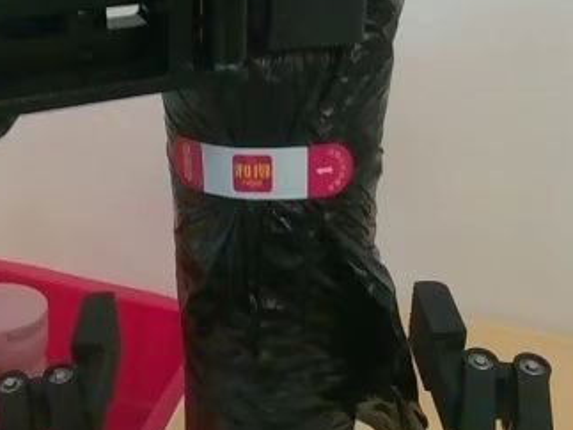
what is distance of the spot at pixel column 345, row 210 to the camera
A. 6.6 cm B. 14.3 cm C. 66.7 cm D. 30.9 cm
B
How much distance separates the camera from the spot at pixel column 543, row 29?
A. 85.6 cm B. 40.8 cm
B
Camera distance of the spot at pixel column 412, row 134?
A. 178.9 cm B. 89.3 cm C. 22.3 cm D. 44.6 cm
D
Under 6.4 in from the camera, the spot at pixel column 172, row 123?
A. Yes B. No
A
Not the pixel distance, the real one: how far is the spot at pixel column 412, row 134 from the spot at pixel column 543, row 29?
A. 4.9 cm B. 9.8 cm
B
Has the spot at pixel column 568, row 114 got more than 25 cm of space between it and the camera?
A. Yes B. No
A
